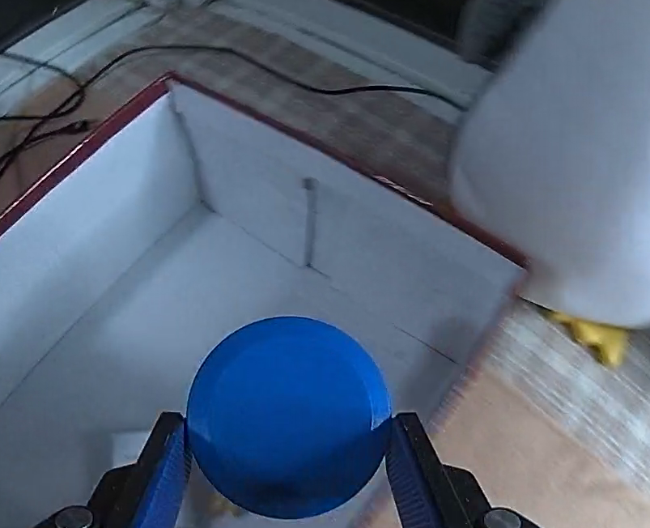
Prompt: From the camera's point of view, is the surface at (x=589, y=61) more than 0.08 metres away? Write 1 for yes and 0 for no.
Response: 1

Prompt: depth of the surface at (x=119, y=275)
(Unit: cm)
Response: Roughly 27.8 centimetres.

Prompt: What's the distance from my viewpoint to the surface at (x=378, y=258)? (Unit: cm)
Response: Roughly 23.4 centimetres.

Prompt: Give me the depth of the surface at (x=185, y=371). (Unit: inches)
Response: Roughly 9.9 inches.

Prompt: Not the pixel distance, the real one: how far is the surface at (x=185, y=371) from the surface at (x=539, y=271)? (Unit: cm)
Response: Roughly 19.4 centimetres.

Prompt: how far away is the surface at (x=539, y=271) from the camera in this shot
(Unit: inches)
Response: Roughly 9.8 inches.

